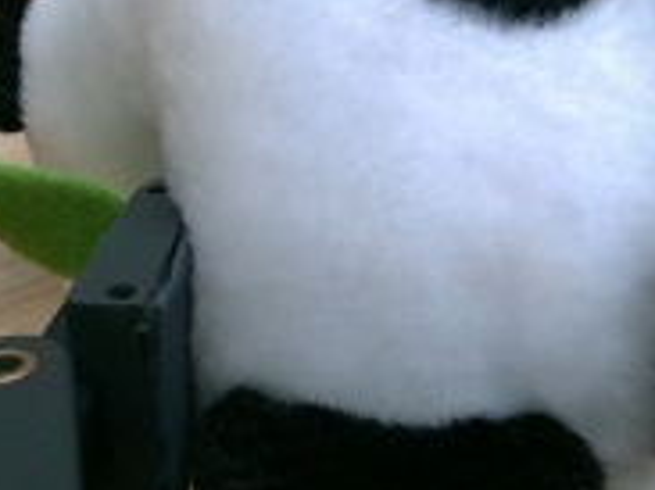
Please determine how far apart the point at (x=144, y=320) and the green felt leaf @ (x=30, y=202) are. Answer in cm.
5.6 cm

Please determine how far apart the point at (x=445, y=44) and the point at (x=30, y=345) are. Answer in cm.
5.4 cm

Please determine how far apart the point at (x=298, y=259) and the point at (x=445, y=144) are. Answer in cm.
2.1 cm

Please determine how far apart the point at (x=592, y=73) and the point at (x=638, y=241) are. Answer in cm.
2.1 cm

